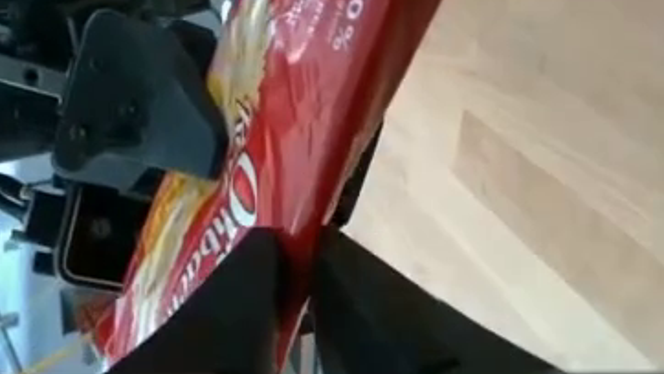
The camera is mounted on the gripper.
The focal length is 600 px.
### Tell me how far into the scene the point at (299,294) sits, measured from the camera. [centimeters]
Depth: 10.1 cm.

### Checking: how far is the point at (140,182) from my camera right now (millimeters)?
204 mm from the camera.

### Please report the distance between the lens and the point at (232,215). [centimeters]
It's roughly 13.1 cm from the lens.

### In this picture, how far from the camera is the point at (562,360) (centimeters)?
Somewhere near 34.4 cm.

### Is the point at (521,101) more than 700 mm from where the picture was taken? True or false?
False

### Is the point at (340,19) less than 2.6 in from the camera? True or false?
False

